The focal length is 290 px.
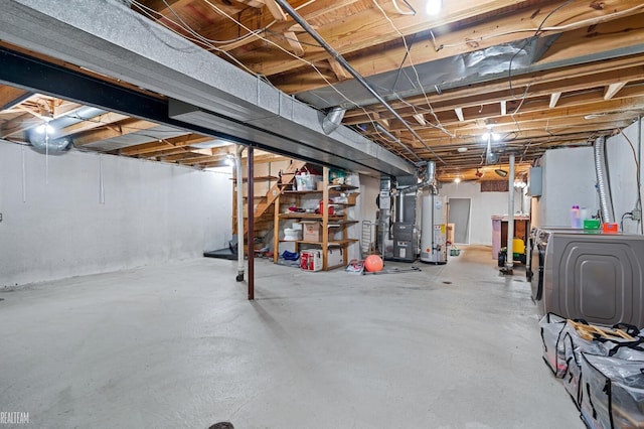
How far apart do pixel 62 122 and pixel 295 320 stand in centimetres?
385

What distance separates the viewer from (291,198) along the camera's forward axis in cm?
707

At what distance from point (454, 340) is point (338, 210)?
3863 millimetres

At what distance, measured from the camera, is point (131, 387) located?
1868 millimetres

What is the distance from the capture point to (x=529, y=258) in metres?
5.11

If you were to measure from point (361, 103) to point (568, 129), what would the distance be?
10.1 ft

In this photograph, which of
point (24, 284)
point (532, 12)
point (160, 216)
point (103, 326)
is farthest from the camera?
point (160, 216)

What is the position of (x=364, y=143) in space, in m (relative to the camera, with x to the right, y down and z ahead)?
(0.60, -0.99, 4.05)

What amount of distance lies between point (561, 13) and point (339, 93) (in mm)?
1536

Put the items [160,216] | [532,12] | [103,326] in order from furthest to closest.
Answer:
[160,216] > [103,326] > [532,12]

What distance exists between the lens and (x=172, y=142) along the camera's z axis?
4668 mm

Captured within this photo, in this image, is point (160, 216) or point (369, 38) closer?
point (369, 38)

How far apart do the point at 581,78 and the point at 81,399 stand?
4370mm

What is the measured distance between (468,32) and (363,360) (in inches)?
94.4

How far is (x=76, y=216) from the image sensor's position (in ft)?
16.3

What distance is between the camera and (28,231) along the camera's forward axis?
4445 millimetres

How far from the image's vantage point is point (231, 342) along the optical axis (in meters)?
2.50

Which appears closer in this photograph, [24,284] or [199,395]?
[199,395]

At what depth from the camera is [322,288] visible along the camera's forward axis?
14.0 feet

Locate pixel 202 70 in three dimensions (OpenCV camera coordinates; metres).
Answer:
(-0.76, -0.92, 1.87)

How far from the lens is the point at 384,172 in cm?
607

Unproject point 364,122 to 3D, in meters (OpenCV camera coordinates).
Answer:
(0.52, -1.11, 3.51)

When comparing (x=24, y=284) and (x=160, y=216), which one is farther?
(x=160, y=216)
